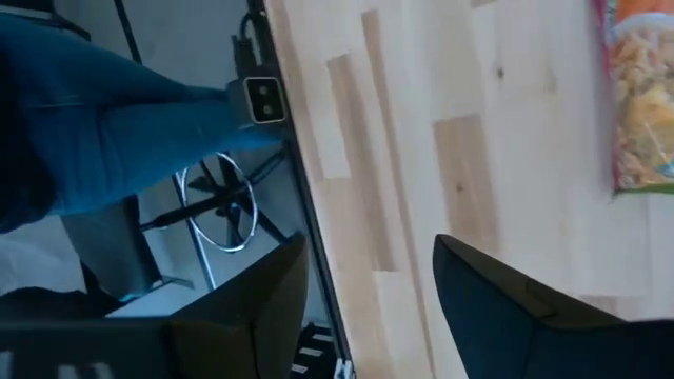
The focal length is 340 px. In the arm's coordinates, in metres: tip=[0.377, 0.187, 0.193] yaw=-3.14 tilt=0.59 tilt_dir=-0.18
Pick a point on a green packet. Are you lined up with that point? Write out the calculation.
Green packet: pixel (642, 95)
Going straight down, the gripper lands at: (489, 162)
Offset right in the image ≈ 0.079 m
Offset up in the image ≈ 0.050 m
Image right, in the arm's axes = (cos(yaw), sin(yaw)) = (cos(-3.14), sin(-3.14)) = (-1.000, -0.002)
Image up, in the arm's axes = (-sin(yaw), cos(yaw)) = (0.002, -1.000)
Move = offset right · image right + offset up · image up = 0.079 · (-1.000, -0.002) + 0.050 · (0.002, -1.000) = (-0.079, -0.050) m
New position = tip + move = (0.377, 0.187) + (-0.079, -0.050) = (0.298, 0.137) m
Length of the move = √((-0.079)² + (-0.050)²) = 0.093 m
Lined up (within 0.02 m)? 0.093 ≥ 0.02, so no
